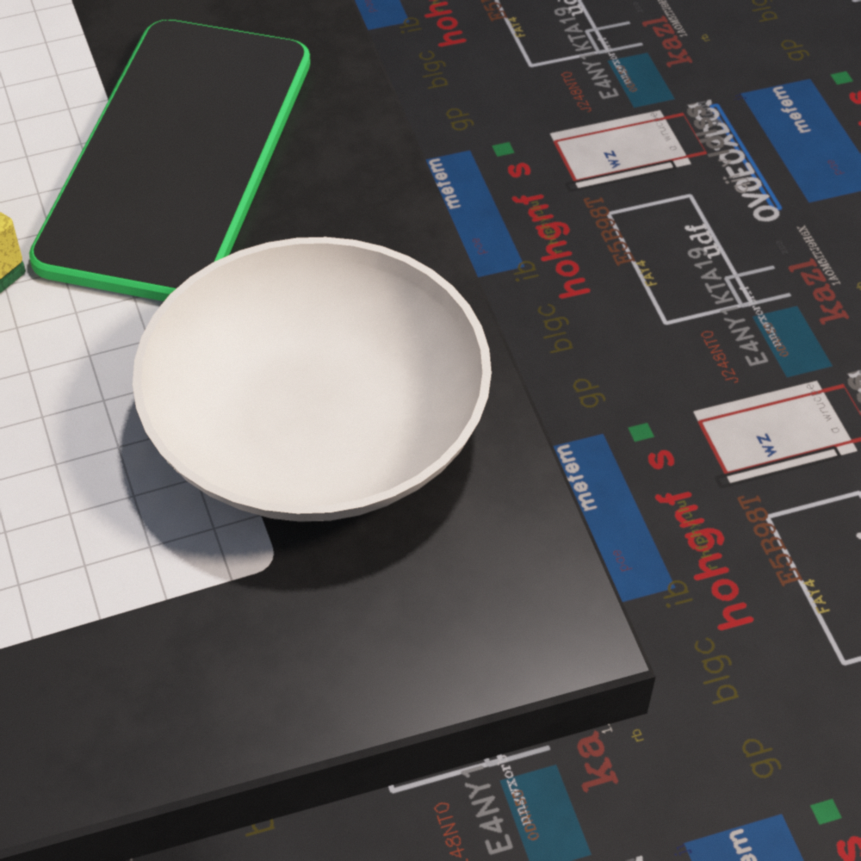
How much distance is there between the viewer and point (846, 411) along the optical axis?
1.580 metres

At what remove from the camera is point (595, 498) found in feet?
4.974

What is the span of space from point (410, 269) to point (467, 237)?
108.6 cm

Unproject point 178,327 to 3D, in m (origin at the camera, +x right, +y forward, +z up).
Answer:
(-0.093, 0.625, 0.038)

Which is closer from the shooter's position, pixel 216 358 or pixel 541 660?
pixel 541 660

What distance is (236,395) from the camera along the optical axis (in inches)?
24.79

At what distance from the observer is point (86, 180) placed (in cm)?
69.2

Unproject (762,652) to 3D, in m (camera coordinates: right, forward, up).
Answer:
(0.278, 1.422, -0.186)

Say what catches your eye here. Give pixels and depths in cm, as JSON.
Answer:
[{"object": "bowl", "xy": [312, 378], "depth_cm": 63.5}]

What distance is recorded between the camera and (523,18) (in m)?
1.920

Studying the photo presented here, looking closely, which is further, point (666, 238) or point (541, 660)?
point (666, 238)

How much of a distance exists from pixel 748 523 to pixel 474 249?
40.7 cm

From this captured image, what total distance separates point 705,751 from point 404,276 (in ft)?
2.712

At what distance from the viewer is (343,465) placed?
0.611m

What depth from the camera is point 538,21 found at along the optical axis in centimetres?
191.8

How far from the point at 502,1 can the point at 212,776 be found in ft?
5.016

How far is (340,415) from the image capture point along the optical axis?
0.624 meters

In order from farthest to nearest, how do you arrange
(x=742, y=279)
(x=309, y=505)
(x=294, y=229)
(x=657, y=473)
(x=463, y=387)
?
(x=742, y=279) > (x=657, y=473) > (x=294, y=229) > (x=463, y=387) > (x=309, y=505)
